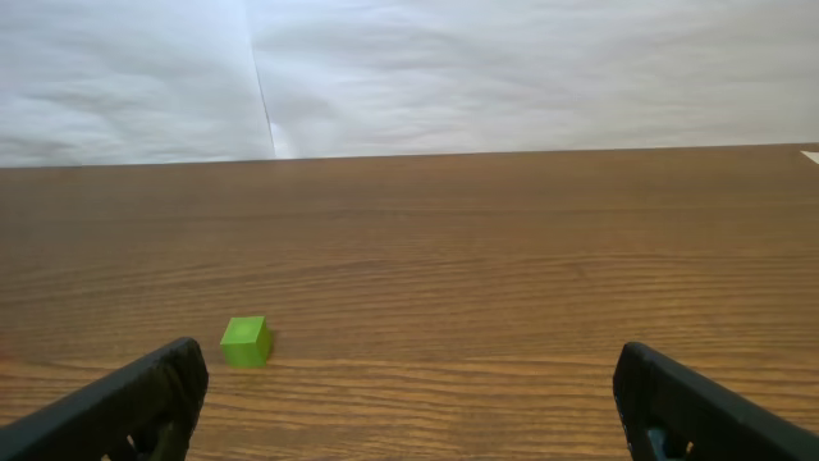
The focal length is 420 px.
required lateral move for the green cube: Left
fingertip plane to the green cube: 15.8 cm
